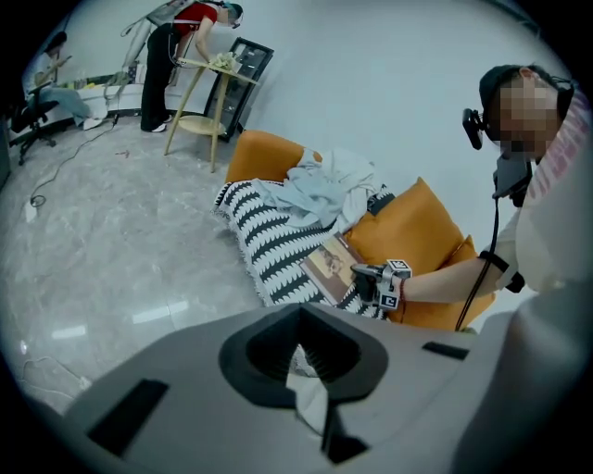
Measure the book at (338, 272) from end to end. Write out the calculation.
Physical size ≈ 17.3 cm
Edges: (317, 247), (352, 289)
Size in pixels = √((352 - 317)² + (289 - 247)²) = 55 px
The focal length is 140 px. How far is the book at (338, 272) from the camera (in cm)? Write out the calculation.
Distance from the camera = focal length · physical size / size in pixels = 140 · 17.3 / 55 = 44.0 cm
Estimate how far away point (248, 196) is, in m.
0.458
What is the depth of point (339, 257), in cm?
45.1
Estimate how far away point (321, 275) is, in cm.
38.1
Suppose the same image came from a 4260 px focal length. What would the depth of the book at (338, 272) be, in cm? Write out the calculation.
Distance from the camera = focal length · physical size / size in pixels = 4260 · 17.3 / 55 = 1340.0 cm
